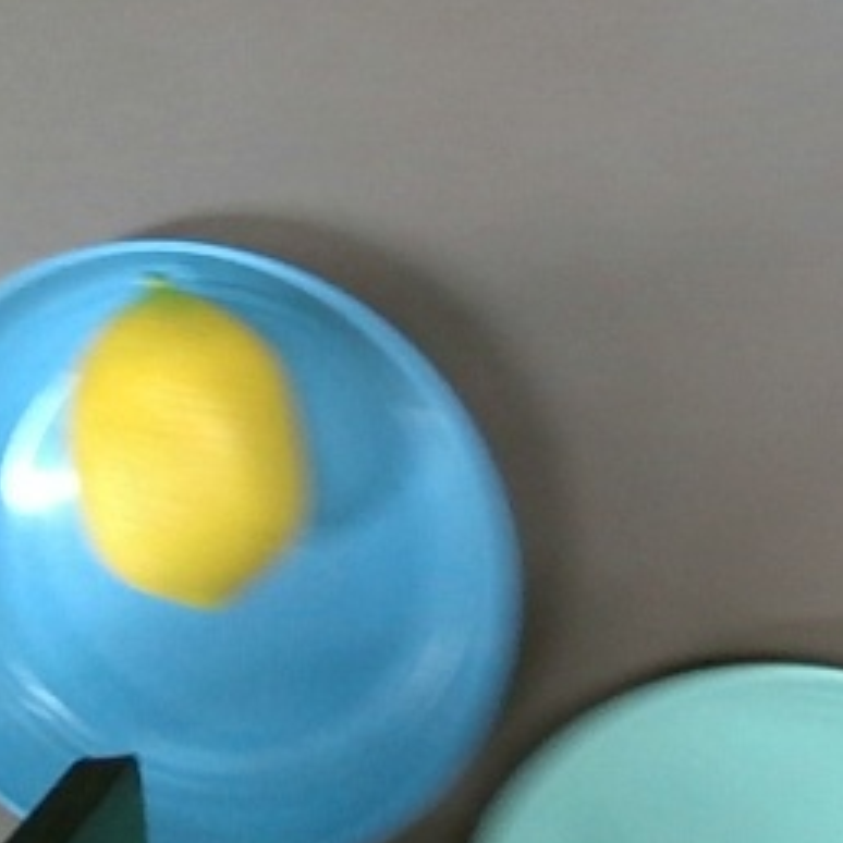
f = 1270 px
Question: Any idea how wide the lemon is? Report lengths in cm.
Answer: 7.3 centimeters

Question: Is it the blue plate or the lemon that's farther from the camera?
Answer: the blue plate

